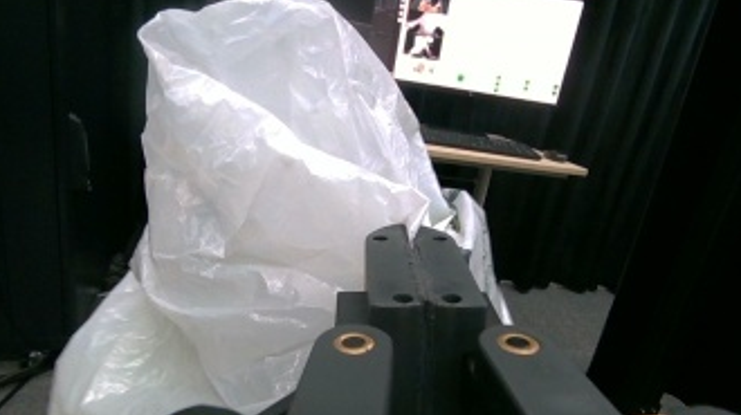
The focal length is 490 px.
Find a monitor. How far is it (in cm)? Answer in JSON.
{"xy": [488, 34], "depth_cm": 164.3}
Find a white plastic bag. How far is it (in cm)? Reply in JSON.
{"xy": [288, 167], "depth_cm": 12.2}
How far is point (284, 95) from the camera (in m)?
0.14
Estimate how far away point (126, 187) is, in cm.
186.3
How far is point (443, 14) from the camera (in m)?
1.63
